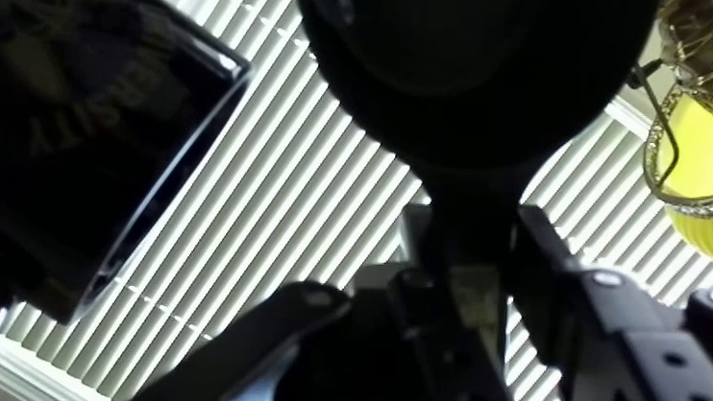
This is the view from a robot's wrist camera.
Is the point at (614,364) or the point at (41,38) the nearer one? Answer in a sentence.
The point at (614,364) is in front.
is the point at (206,280) more distant from the lens than the point at (204,55)
True or false?
True.
From where this photo was taken, how far away is the point at (256,247)? Answer in a sentence.
Its depth is about 28.3 in.
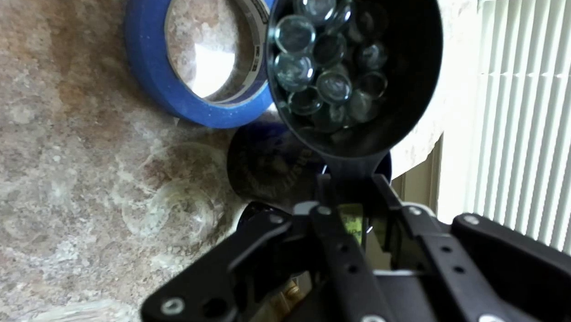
Is the dark blue mug at (266,164) or the handle at (354,164) the nearer one? Answer in a sentence.
The handle is in front.
is the desk at (74,155) more distant from the lens than the point at (243,76)
True or false?
False.
From where this photo was taken, how far away is the black cup at (411,83)? Answer in a sentence.
Its depth is about 6.7 in.
